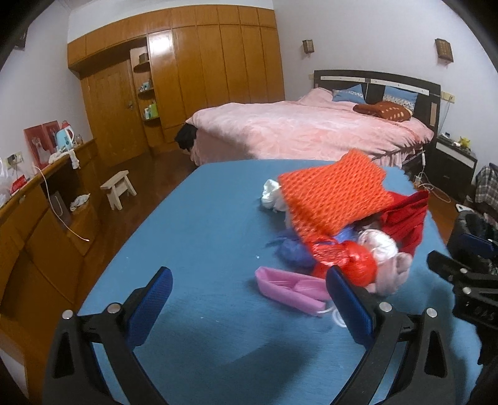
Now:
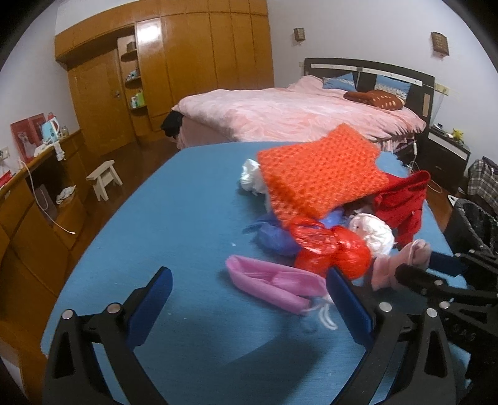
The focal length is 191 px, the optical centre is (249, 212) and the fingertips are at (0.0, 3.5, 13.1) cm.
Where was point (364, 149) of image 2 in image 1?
[372, 172]
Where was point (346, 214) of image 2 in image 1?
[356, 230]
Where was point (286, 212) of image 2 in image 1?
[305, 230]
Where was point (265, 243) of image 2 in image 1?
[287, 256]
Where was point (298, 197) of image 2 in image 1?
[315, 216]
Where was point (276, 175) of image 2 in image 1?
[297, 198]
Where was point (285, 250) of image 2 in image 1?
[304, 262]
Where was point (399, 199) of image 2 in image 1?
[403, 215]
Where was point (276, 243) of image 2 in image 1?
[296, 256]
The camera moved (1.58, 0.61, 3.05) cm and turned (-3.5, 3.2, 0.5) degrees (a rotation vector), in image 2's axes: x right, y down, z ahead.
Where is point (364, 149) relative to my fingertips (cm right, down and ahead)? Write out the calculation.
Match in image 1: (372, 172)
Lens distortion: too large to triangulate
Estimated depth ≈ 18.7 cm
Right of the camera ≈ 13.6 cm
Down from the camera ≈ -7.4 cm
Offset = (right, down, depth) − fingertips = (13.6, -7.4, 18.7) − (0.0, 3.5, 13.1) = (13.6, -10.9, 5.6) cm
Between the fingers? no
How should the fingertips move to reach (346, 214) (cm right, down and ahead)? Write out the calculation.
Match in image 1: (356, 230)
Lens distortion: too large to triangulate
Estimated depth ≈ 21.6 cm
Right of the camera ≈ 12.1 cm
Down from the camera ≈ 0.3 cm
Offset = (right, down, depth) − fingertips = (12.1, 0.3, 21.6) − (0.0, 3.5, 13.1) = (12.1, -3.2, 8.5) cm
Between the fingers? no
